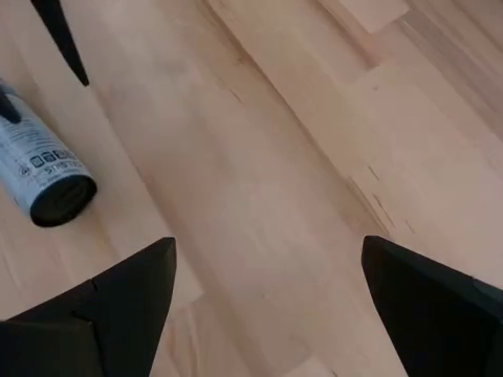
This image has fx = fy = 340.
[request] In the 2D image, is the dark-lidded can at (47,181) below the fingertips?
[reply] No.
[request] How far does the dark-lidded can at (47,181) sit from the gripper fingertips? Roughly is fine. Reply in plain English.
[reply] About 203 mm.
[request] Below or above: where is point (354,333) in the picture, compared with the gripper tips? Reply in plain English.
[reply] In the picture, point (354,333) is below the gripper tips.
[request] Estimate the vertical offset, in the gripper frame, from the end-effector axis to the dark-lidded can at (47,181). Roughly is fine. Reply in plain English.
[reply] It's 24 mm down.
